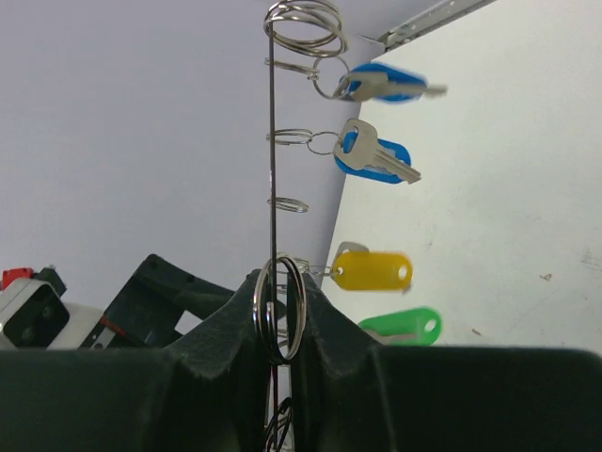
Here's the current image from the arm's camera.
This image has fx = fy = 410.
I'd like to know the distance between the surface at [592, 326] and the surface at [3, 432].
36.7 centimeters
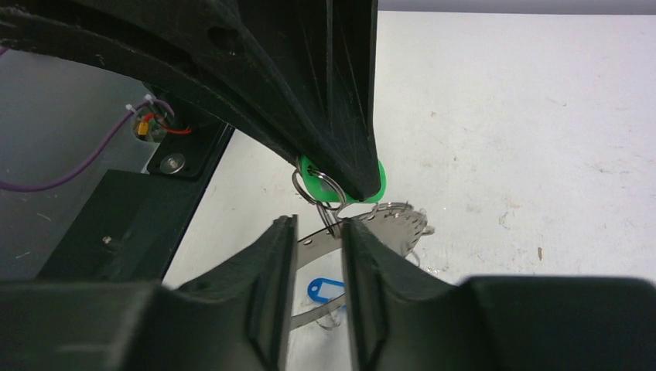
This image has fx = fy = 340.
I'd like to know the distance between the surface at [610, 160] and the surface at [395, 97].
24.2 centimeters
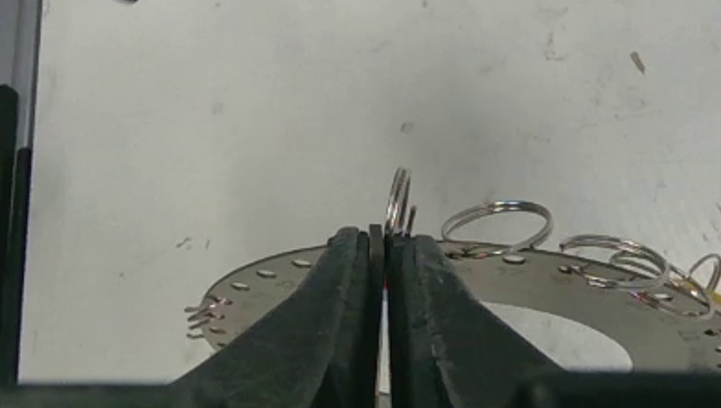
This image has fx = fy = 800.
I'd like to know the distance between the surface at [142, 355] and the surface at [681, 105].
27.1 centimeters
